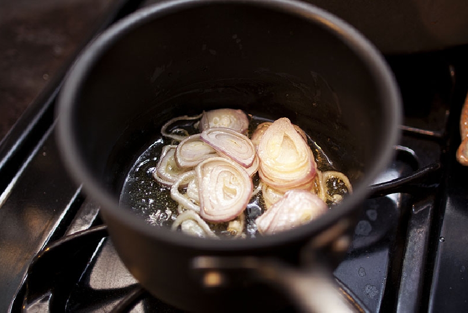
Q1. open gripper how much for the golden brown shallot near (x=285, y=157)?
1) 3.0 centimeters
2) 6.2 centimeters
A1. 1

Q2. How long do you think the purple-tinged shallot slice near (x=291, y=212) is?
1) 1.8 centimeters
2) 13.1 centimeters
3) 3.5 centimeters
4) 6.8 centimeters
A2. 3

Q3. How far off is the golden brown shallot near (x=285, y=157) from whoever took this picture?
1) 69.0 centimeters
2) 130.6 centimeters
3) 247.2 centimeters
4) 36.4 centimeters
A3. 4

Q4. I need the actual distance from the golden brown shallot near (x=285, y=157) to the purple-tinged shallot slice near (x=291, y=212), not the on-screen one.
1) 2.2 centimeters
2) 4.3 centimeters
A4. 2

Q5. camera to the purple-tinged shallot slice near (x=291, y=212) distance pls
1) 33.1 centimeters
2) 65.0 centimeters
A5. 1

